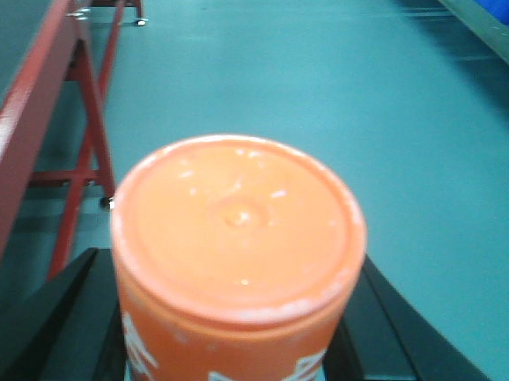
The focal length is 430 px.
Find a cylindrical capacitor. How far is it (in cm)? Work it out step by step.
Location: (236, 222)
Endpoints: (113, 258), (364, 258)
Apparent size = 364 − 113 = 251 px
Real size ≈ 5.0 cm
Distance = focal length × real size / apparent size = 430 × 5.0 / 251 = 8.6 cm
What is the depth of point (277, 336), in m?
0.08
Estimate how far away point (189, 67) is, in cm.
215.2
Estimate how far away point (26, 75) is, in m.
0.74
